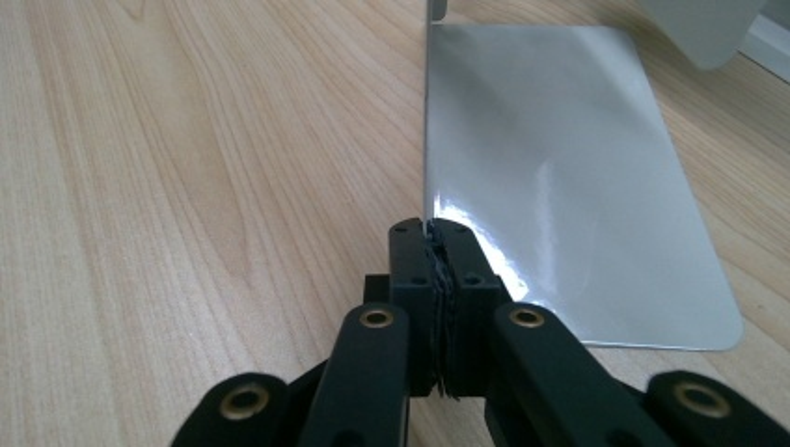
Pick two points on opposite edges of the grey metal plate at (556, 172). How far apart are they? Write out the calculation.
Actual size ≈ 8.5 cm
Opposite edges: (426, 184), (687, 189)
Apparent size = sqrt((687 - 426)^2 + (189 - 184)^2) = 261 px
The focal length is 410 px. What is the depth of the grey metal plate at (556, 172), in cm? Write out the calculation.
Distance from the camera = focal length * actual size / apparent size = 410 * 8.5 / 261 = 13.4 cm
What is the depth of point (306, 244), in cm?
12.2
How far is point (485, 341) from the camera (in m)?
0.073
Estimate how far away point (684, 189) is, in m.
0.132
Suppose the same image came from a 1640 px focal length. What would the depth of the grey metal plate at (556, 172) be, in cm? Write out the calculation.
Distance from the camera = focal length * actual size / apparent size = 1640 * 8.5 / 261 = 53.4 cm
